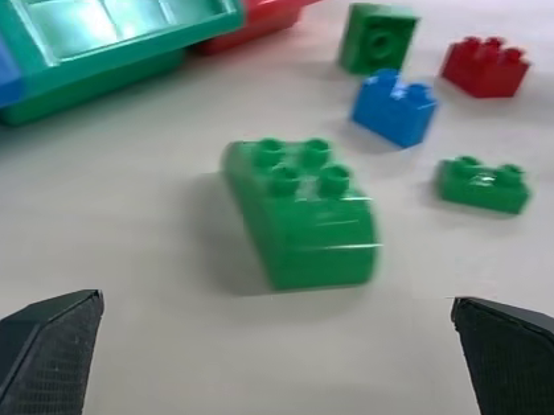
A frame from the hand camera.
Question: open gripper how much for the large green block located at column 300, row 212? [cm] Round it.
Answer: 4 centimeters

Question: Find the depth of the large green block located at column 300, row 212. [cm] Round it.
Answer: 15 centimeters

